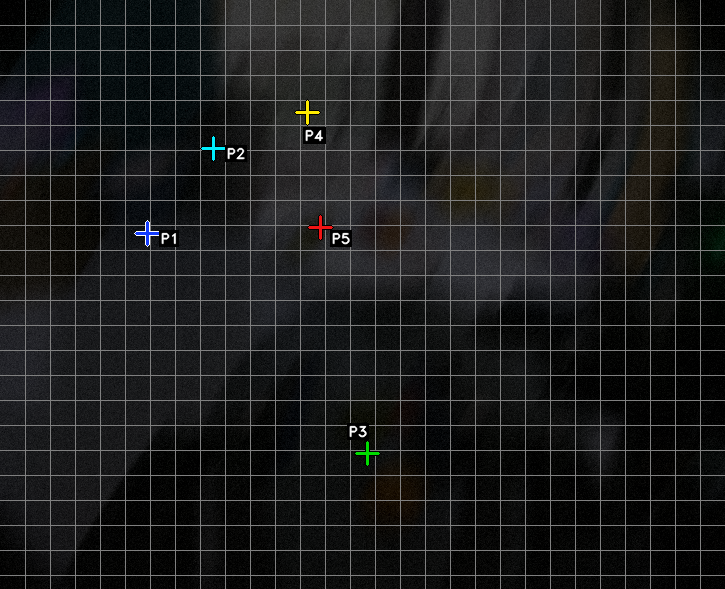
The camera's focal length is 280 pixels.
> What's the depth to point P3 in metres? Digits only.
0.157
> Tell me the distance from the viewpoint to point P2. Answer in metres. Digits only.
0.248
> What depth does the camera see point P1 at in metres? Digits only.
0.297
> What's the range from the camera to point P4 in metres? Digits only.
1.595
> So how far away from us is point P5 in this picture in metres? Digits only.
0.310
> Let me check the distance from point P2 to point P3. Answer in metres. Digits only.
0.326
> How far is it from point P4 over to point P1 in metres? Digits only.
1.740
